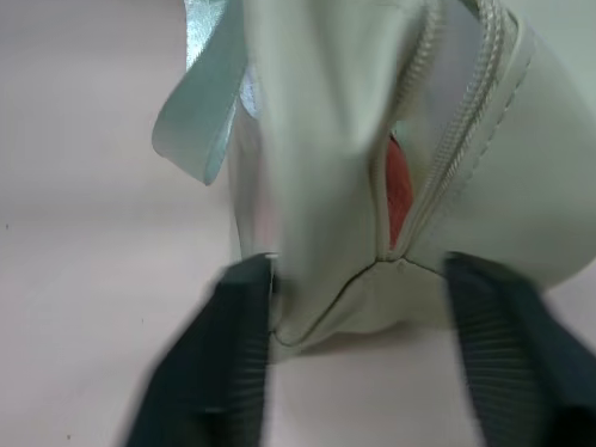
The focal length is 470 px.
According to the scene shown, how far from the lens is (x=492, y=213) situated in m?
0.098

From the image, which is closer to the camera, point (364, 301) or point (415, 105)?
point (415, 105)

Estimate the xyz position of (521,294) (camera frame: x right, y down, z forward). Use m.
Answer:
(0.037, 0.012, 0.077)

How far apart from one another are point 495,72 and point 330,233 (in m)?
0.042

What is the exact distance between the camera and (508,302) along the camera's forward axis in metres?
0.076

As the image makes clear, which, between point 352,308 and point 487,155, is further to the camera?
point 352,308

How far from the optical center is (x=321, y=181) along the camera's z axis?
85 millimetres

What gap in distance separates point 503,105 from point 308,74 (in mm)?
37

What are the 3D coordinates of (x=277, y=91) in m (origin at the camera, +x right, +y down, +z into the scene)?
(-0.004, -0.024, 0.084)

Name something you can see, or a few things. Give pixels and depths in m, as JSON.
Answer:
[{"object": "zipper", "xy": [456, 138], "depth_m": 0.088}]

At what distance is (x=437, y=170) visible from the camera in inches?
3.63

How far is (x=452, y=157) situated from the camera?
3.54 inches

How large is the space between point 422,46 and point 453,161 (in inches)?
0.89

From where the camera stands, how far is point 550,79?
87 millimetres

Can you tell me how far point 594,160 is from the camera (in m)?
0.095

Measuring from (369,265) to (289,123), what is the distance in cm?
4.0

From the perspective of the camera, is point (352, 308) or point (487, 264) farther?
point (352, 308)

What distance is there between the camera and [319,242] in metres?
0.091
